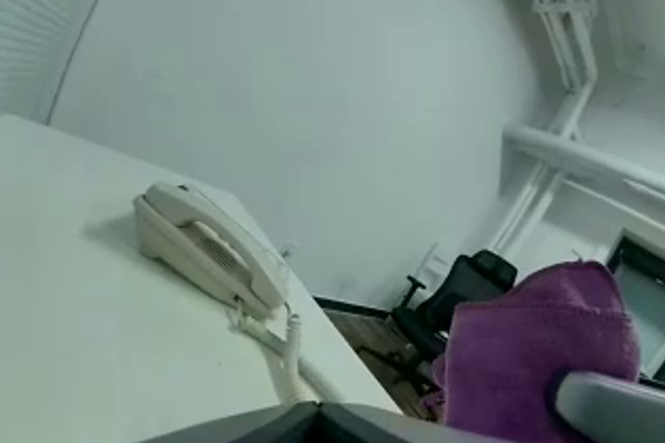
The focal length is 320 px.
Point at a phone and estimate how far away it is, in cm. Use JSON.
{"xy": [184, 233], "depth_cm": 35.0}
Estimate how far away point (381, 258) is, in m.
2.349
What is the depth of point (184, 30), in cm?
107.6
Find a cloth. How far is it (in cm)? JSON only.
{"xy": [514, 349], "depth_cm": 13.6}
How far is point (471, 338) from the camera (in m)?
0.151
